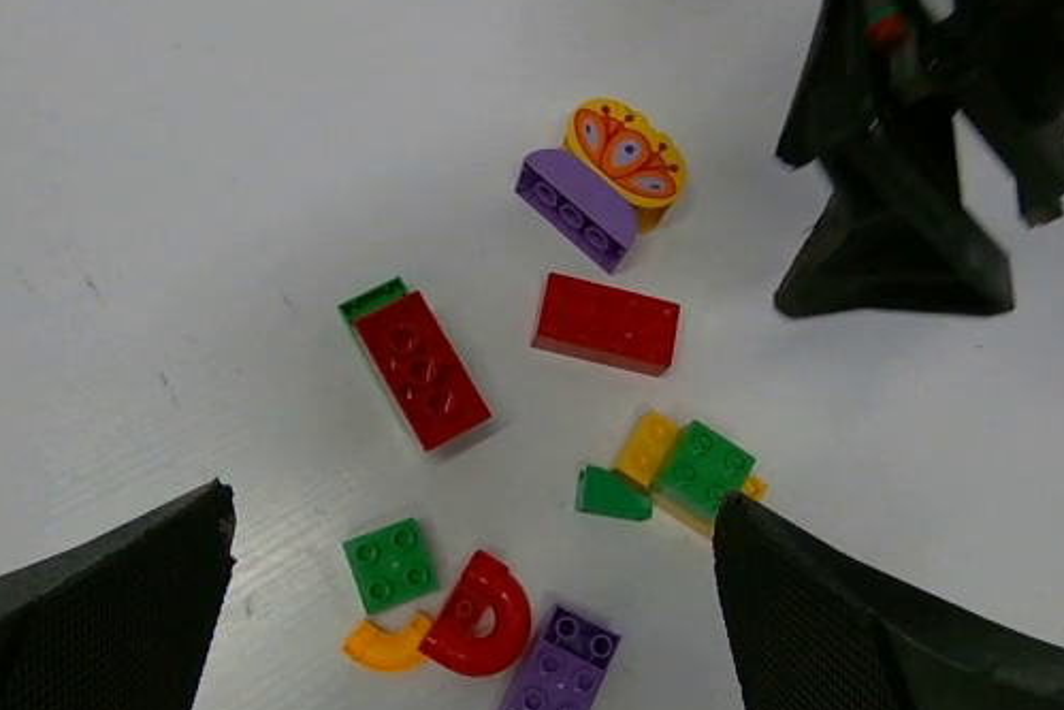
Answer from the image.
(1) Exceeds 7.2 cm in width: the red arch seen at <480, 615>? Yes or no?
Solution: No
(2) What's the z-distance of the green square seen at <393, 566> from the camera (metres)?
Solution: About 0.345 m
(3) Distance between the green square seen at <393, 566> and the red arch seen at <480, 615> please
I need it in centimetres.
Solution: About 4.2 cm
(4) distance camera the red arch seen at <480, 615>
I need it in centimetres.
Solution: About 34.8 cm
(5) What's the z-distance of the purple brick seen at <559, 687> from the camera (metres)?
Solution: About 0.342 m
